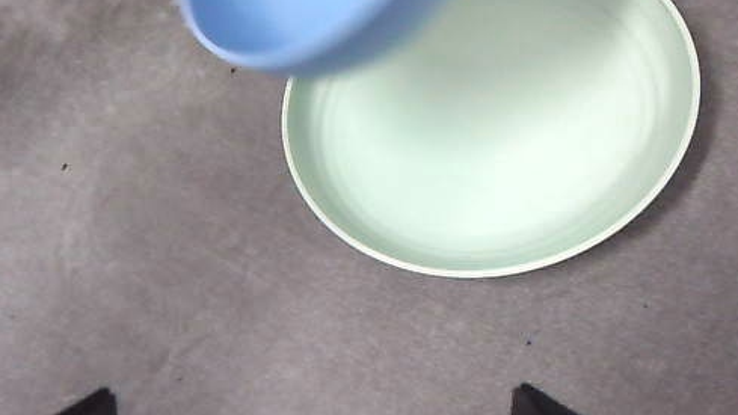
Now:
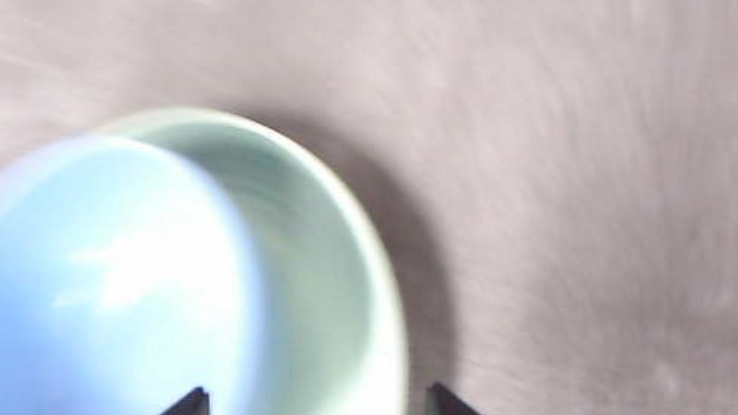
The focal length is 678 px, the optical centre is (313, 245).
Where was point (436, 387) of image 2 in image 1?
on the gripper
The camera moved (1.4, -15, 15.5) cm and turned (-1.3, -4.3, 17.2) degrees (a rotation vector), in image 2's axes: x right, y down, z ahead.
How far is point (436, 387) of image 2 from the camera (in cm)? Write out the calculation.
Same point in image 1: it moves with the camera, so can't triangulate
Estimated depth ≈ 12.2 cm
